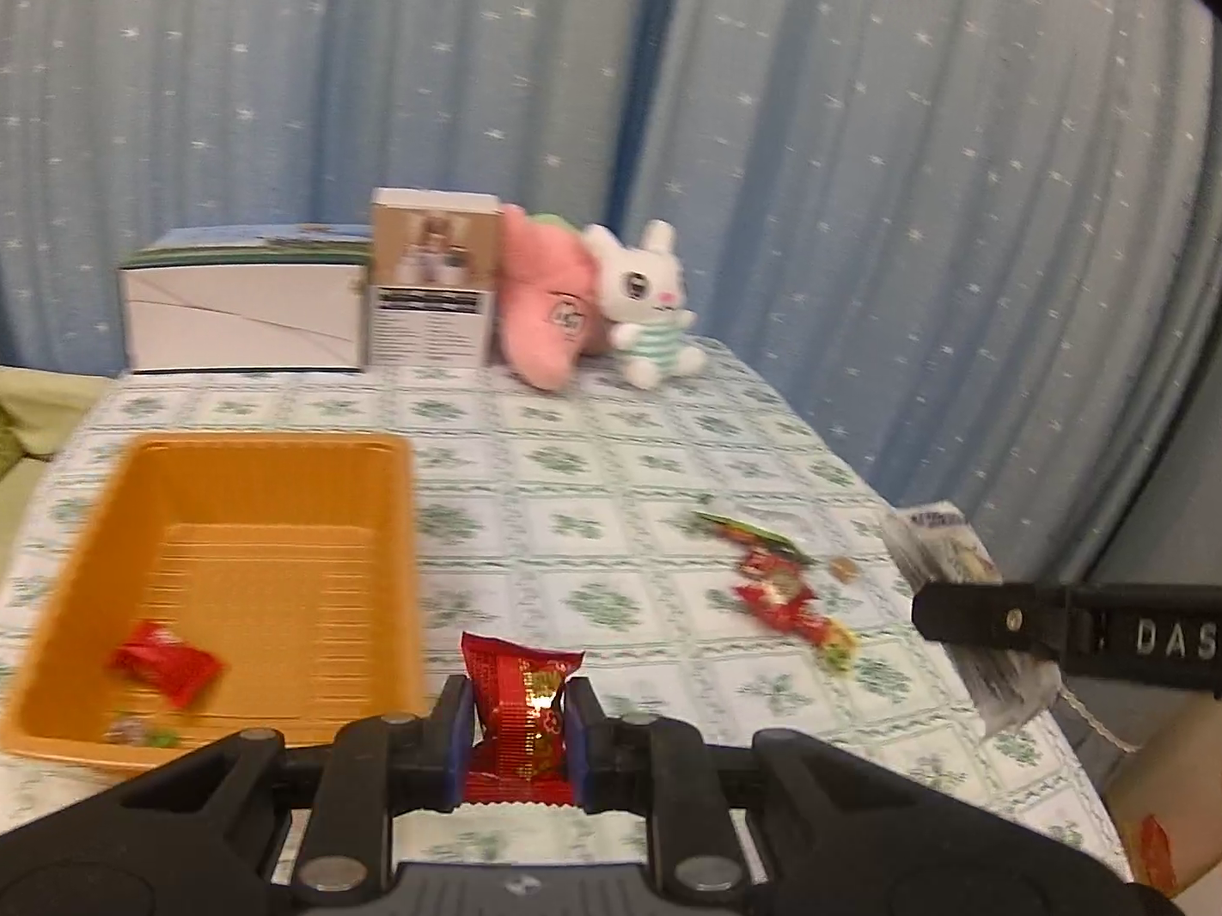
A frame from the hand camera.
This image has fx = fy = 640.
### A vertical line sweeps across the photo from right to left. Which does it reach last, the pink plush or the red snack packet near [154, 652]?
the red snack packet

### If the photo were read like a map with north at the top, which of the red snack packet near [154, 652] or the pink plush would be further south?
the red snack packet

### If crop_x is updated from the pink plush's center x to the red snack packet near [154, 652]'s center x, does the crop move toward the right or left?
left

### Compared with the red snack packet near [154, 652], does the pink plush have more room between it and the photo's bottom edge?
yes

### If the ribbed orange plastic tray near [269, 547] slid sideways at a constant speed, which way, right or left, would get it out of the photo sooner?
left

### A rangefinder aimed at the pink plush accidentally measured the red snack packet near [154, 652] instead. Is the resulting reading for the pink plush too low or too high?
too low

